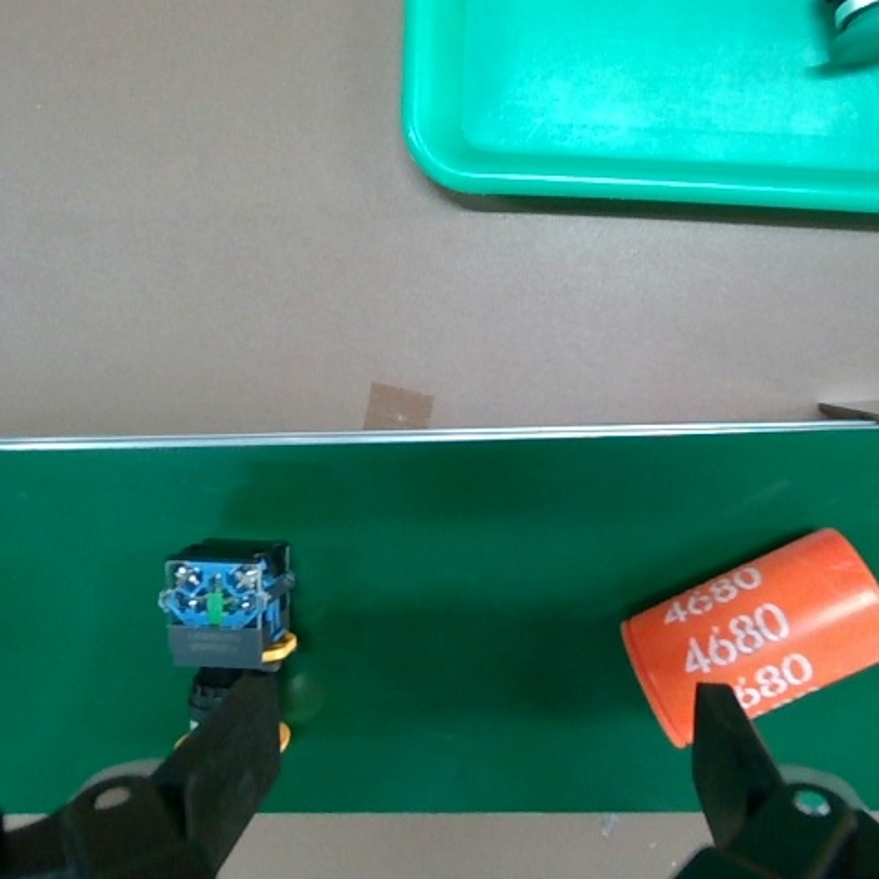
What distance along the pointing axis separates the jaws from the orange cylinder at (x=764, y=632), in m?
0.065 m

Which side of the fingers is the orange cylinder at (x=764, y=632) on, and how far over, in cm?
8.5 cm right

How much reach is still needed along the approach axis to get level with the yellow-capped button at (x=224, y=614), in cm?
8.0 cm

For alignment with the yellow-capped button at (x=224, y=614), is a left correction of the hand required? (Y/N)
Y

